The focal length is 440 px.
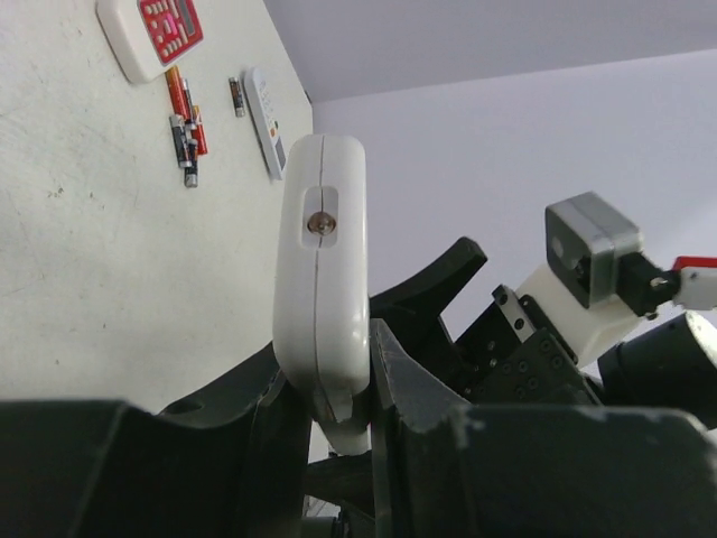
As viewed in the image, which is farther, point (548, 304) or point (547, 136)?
point (547, 136)

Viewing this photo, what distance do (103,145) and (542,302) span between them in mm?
281

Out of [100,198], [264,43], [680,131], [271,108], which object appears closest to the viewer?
[100,198]

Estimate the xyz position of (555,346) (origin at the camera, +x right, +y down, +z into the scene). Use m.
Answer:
(0.088, 0.032, 0.195)

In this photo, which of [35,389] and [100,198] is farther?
[100,198]

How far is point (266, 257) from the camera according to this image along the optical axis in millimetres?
566

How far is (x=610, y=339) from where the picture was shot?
0.652 feet

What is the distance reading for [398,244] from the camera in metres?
0.88

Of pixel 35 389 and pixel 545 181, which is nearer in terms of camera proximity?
pixel 35 389

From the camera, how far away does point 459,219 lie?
0.87 m

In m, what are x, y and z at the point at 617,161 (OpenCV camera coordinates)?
(0.505, -0.216, 0.842)

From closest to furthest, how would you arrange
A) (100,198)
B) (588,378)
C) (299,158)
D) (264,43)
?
(299,158) < (588,378) < (100,198) < (264,43)

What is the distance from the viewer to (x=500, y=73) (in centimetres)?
89.3

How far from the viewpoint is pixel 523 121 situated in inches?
34.86

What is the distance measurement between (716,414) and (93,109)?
1.257 ft

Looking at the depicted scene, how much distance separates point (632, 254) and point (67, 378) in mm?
281

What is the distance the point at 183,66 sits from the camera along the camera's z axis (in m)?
0.39

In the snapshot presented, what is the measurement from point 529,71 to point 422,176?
0.30m

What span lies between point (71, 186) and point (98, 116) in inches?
2.25

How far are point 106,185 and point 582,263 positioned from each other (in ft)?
0.91

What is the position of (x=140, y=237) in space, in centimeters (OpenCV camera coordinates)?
(-15.3, -2.6, 31.0)

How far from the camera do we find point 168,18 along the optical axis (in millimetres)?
338

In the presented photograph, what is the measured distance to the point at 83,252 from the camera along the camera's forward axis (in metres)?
0.26
